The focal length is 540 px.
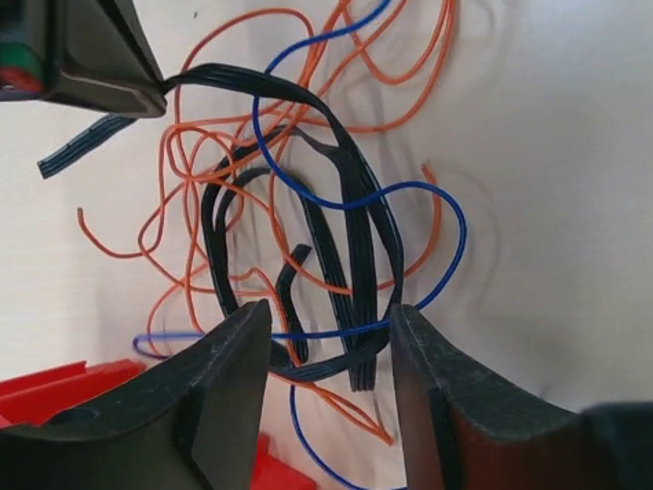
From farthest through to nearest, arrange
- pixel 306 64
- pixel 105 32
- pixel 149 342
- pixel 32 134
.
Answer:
pixel 32 134
pixel 149 342
pixel 306 64
pixel 105 32

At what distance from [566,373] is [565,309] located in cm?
1.9

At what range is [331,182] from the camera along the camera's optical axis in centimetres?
20.1

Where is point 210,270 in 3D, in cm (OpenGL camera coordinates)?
(-5.3, -1.2, -24.9)

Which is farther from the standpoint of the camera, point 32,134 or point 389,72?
point 32,134

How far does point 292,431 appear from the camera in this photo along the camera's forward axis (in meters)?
0.223

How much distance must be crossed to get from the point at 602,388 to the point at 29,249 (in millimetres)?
341

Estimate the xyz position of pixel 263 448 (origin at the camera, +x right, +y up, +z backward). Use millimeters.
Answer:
(-27, -87, -231)

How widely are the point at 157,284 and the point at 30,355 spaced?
0.153 meters

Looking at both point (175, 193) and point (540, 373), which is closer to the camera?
point (540, 373)

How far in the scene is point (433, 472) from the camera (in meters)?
0.069

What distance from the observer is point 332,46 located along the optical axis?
0.197 m

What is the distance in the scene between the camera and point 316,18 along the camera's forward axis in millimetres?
202

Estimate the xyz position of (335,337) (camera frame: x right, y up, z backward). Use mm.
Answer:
(4, -36, -206)

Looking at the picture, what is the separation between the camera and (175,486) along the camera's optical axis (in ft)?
0.226

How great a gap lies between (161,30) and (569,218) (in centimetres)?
20.3

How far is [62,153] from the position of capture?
0.701 feet

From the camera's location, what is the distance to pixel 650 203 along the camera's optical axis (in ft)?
0.454

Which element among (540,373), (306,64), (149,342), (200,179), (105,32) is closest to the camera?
(105,32)

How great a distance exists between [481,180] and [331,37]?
0.253 feet

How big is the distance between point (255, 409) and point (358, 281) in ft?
0.213

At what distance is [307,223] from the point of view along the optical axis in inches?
8.07
